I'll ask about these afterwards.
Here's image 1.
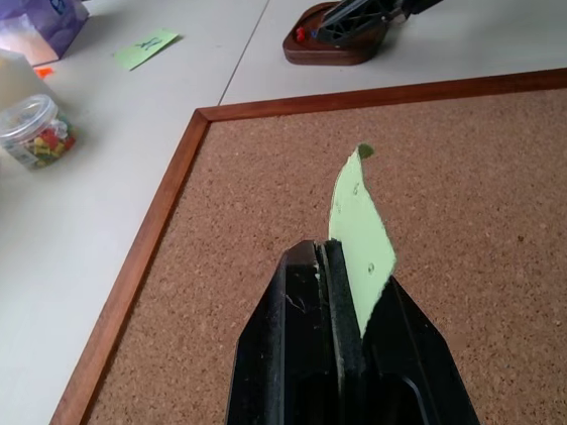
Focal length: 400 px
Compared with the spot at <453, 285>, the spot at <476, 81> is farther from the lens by 85 millimeters.
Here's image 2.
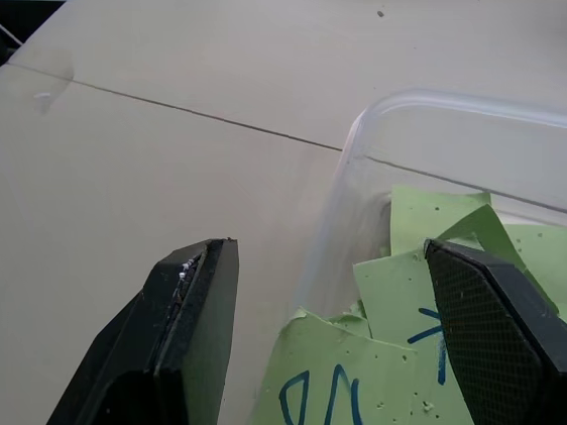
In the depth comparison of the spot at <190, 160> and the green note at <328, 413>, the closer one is the green note at <328, 413>.
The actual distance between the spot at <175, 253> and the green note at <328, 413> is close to 88 millimeters.
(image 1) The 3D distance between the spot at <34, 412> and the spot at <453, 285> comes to 222 millimeters.
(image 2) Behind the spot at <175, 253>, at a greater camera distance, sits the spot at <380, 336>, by 60 millimeters.
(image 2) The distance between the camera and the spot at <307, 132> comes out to 239 millimeters.
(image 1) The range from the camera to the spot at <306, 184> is 252 millimeters.
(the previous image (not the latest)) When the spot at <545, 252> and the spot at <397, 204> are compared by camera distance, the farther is the spot at <397, 204>.
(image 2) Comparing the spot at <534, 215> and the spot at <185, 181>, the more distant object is the spot at <185, 181>.
